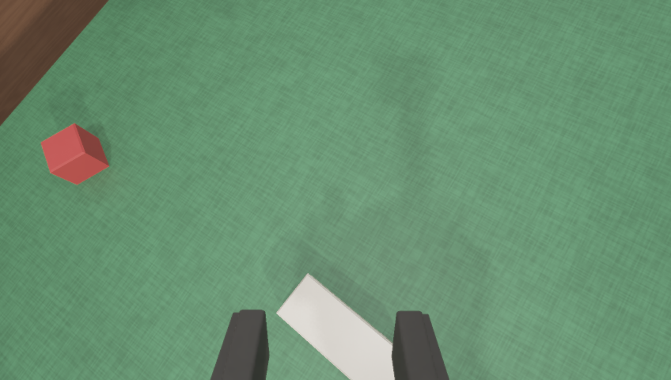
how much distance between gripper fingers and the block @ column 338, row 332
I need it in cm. 11.1 cm
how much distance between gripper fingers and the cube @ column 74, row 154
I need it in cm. 23.6 cm
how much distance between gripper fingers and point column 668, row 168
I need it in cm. 23.2 cm
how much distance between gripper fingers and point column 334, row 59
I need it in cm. 22.1 cm
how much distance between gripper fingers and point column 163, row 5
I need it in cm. 31.8 cm
